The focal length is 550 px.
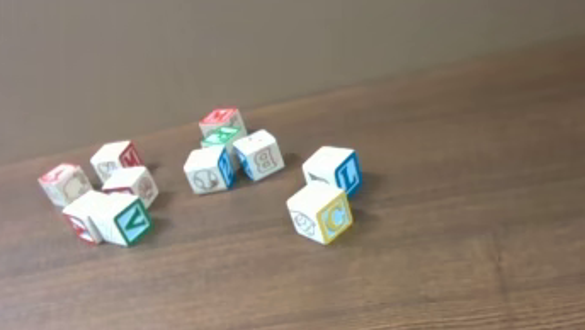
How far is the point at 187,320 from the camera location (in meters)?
0.352

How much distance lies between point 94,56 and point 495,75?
41.2cm

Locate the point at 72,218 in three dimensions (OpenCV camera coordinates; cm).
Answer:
(-17.5, 4.4, 46.5)

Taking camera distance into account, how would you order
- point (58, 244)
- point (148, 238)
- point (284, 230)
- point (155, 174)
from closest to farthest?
1. point (284, 230)
2. point (148, 238)
3. point (58, 244)
4. point (155, 174)

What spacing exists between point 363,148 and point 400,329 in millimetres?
207

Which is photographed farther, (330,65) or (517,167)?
(330,65)

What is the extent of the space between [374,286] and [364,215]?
0.074 m

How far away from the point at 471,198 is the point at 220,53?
1.085ft

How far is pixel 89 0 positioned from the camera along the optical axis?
58.1 cm

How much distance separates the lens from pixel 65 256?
0.464 metres

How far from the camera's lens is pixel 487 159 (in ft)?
1.331

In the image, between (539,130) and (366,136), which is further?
(366,136)

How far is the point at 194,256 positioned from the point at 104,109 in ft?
0.976

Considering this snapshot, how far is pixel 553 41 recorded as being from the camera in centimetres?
54.7

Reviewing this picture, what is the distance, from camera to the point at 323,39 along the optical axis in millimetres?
578

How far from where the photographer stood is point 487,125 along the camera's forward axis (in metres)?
0.447

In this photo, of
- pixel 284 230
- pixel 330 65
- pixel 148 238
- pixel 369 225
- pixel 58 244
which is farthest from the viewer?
pixel 330 65

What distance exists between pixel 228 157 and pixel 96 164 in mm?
140

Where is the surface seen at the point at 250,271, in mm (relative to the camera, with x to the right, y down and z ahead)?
(-27, 72, 375)

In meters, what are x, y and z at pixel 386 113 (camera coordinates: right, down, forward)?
(0.090, -0.048, 0.516)

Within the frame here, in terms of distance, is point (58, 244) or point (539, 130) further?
point (58, 244)

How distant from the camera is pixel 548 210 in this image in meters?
0.337

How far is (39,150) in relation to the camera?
2.226ft
